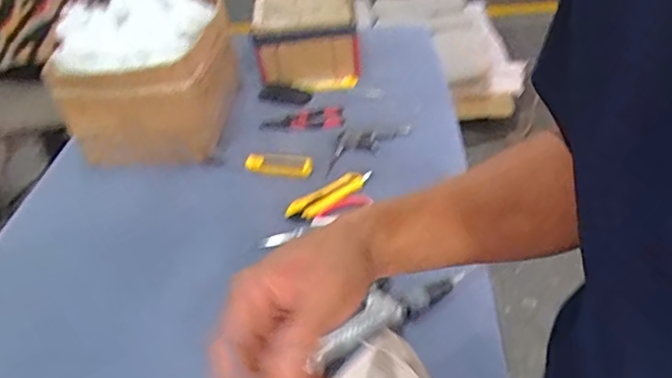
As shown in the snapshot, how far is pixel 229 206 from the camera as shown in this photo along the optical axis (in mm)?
899

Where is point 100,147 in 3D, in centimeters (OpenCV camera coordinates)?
(-40.5, -7.2, 96.8)

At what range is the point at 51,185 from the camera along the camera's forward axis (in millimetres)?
944

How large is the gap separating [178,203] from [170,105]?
164 millimetres

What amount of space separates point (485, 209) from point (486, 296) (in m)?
0.35

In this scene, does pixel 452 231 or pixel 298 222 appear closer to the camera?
pixel 452 231

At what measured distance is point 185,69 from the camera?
0.89 meters

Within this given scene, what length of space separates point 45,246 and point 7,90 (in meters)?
1.30

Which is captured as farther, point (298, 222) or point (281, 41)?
point (281, 41)

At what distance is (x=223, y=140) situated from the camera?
3.266 feet

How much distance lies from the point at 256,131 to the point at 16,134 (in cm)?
157.5

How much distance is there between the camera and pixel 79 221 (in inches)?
33.50

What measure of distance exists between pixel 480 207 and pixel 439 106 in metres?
0.67

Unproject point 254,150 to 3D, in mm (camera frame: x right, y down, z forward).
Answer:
(-139, -67, 962)

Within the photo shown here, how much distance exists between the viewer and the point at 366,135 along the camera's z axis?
999 mm

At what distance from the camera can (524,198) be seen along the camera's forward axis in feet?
1.34

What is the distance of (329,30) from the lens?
1.12 meters

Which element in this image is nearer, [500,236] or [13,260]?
[500,236]

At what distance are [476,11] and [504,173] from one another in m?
2.48

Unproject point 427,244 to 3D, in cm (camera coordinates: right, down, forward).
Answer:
(6.1, 3.7, 37.4)

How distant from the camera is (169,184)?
91.1 cm

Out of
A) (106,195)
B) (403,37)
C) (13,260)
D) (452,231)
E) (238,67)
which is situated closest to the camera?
(452,231)

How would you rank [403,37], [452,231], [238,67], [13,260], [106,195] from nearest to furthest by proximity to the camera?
[452,231] < [13,260] < [106,195] < [238,67] < [403,37]
